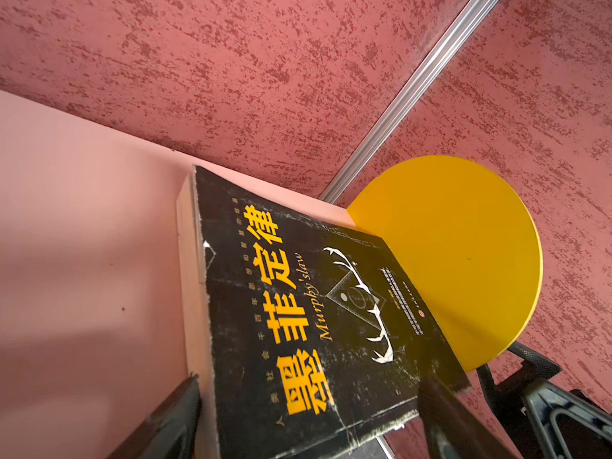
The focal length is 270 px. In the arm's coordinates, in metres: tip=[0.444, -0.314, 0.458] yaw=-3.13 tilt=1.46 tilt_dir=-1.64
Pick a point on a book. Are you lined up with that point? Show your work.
Book: at (316, 340)
Where the gripper would land, going straight down: (277, 416)
Offset right in the image ~ 0.019 m
Offset up in the image ~ 0.039 m
Image right, in the arm's axes = (cos(yaw), sin(yaw)) = (cos(-3.13), sin(-3.13)) = (-1.000, -0.012)
Image up, in the arm's axes = (-sin(yaw), cos(yaw)) = (0.012, -1.000)
Move = offset right * image right + offset up * image up = 0.019 * (-1.000, -0.012) + 0.039 * (0.012, -1.000) = (-0.019, -0.039) m
New position = tip + move = (0.444, -0.314) + (-0.019, -0.039) = (0.425, -0.353) m
Length of the move = sqrt((-0.019)**2 + (-0.039)**2) = 0.043 m
Lined up (within 0.02 m)? 0.043 >= 0.02, so no
